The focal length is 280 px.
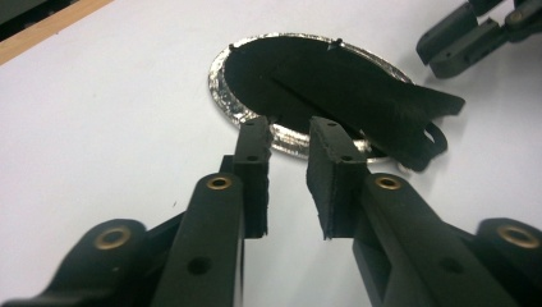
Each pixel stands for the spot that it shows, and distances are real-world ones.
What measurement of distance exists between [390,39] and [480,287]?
257 millimetres

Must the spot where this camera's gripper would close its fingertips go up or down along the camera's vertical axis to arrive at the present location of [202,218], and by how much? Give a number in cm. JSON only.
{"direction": "down", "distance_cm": 2.0}

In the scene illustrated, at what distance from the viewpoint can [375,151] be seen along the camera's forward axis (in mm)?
178

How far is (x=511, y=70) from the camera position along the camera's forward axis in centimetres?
21.7

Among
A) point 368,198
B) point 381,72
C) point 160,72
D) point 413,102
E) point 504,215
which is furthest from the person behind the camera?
point 160,72

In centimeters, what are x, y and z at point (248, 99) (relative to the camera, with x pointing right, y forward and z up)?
(-1.7, 21.1, 4.1)

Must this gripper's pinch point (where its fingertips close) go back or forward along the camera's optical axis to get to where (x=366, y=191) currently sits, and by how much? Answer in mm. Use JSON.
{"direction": "back", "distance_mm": 31}

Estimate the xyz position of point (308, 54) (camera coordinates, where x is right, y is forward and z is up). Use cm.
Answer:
(3.2, 23.7, 8.5)

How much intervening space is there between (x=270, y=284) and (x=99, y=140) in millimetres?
164

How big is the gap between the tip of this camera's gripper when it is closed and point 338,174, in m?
0.033

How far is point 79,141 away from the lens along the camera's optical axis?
20.7 centimetres

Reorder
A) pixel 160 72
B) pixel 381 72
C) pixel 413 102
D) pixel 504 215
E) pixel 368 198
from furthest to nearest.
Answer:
pixel 160 72 → pixel 381 72 → pixel 413 102 → pixel 504 215 → pixel 368 198

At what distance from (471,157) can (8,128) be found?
1.126ft

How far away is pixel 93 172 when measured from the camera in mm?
190

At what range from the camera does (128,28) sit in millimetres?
302

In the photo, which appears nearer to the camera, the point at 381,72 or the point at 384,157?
the point at 384,157

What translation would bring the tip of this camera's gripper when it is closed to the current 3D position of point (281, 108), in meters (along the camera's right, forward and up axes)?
(0.003, 0.095, 0.029)

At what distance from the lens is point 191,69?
0.817 feet

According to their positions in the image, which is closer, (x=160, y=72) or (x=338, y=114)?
(x=338, y=114)

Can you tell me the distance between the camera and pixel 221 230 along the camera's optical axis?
0.060 meters

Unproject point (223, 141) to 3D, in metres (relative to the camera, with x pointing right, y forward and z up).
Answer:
(-0.034, 0.198, 0.009)

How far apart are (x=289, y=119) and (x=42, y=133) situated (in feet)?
0.632

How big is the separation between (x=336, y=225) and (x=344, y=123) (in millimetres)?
114

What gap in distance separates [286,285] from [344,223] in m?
0.072

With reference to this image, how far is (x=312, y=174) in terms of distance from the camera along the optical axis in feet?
0.335

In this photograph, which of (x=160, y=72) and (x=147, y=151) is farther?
(x=160, y=72)

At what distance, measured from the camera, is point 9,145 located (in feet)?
0.691
